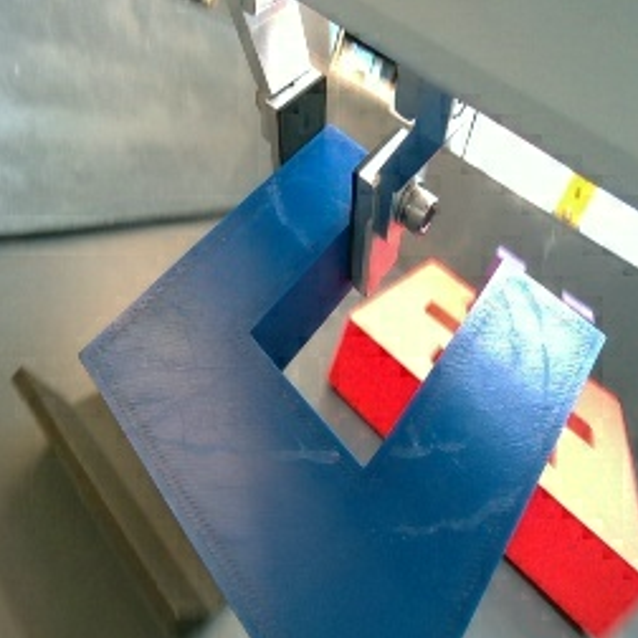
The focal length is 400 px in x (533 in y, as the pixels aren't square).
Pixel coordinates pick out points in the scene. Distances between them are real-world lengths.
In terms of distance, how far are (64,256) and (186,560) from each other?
22.6 centimetres

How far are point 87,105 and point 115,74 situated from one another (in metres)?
0.046

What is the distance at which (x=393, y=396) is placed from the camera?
0.308m

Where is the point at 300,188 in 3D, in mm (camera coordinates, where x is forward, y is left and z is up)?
(135, 7, 33)

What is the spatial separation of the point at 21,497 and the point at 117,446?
44mm

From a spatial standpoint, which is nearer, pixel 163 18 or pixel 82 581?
pixel 82 581

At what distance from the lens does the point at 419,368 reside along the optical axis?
303 mm

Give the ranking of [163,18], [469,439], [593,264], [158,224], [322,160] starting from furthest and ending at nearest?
[593,264] → [163,18] → [158,224] → [322,160] → [469,439]

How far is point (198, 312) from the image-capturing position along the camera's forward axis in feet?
0.378

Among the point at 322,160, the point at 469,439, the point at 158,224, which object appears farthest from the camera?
the point at 158,224

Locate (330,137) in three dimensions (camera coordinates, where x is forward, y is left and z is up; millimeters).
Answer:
(145, -4, 50)

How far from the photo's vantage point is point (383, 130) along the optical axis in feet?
1.962

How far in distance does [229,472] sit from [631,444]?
0.599 metres

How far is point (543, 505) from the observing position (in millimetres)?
263

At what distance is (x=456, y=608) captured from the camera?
8.5cm

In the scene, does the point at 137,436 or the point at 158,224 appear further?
the point at 158,224

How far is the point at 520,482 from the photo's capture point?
9.6 centimetres

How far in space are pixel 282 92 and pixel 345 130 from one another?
52.7 cm

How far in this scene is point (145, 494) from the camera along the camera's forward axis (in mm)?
203

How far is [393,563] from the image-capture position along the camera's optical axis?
88mm

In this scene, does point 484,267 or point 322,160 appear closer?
point 322,160

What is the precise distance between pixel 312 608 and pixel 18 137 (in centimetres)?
36.3

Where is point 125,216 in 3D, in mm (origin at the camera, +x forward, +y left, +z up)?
(373, 185, 74)
